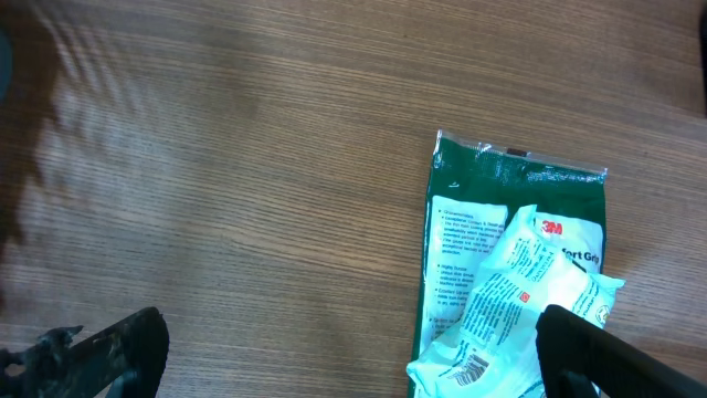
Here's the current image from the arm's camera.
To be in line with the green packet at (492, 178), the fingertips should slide 10 centimetres right.
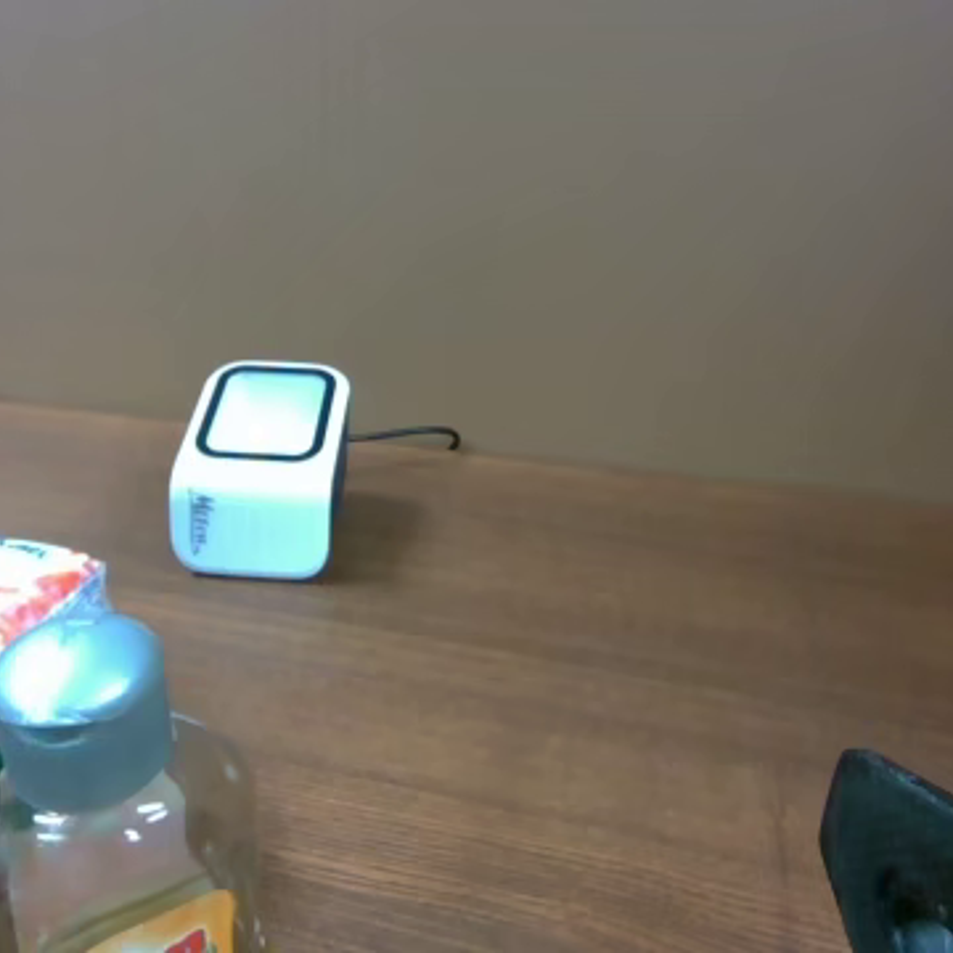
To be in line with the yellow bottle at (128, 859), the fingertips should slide 5 centimetres left.
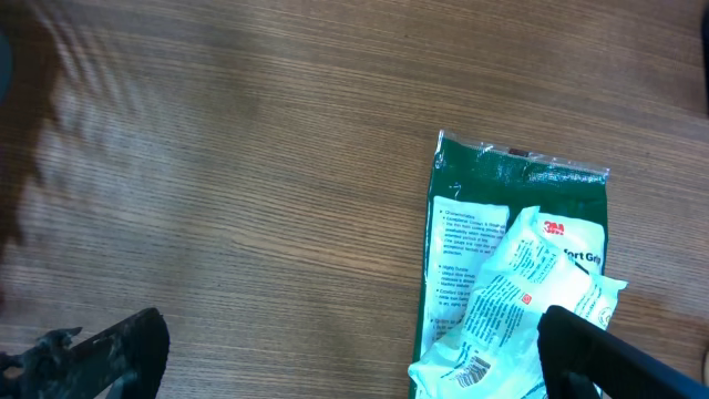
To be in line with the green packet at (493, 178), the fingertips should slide 10 centimetres right.
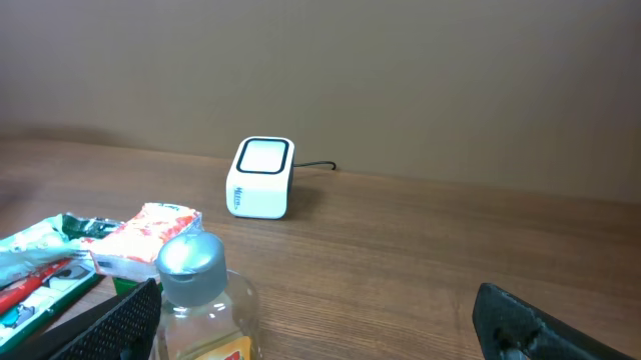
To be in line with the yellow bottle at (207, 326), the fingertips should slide 6 centimetres left.
